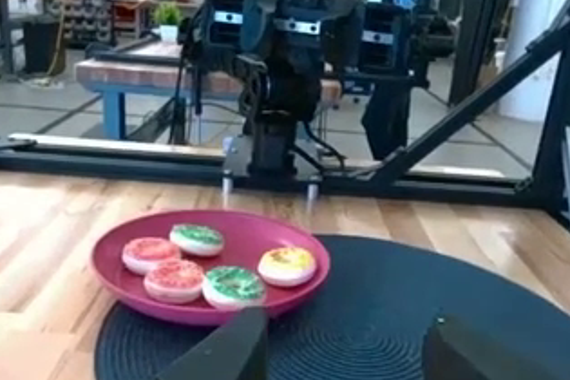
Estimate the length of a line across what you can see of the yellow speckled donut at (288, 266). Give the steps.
Actual size ≈ 5.0 cm
Edges: (257, 266), (315, 266)
Size in the image = 315 − 257 = 58 px
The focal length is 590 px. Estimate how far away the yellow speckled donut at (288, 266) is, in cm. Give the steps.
Distance = focal length × actual size ÷ size in the image = 590 × 5.0 ÷ 58 = 50.9 cm
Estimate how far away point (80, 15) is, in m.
4.38
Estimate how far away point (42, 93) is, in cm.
442.0
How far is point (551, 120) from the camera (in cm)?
75.3
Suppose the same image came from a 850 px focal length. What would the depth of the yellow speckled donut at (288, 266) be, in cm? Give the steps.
Distance = focal length × actual size ÷ size in the image = 850 × 5.0 ÷ 58 = 73.3 cm
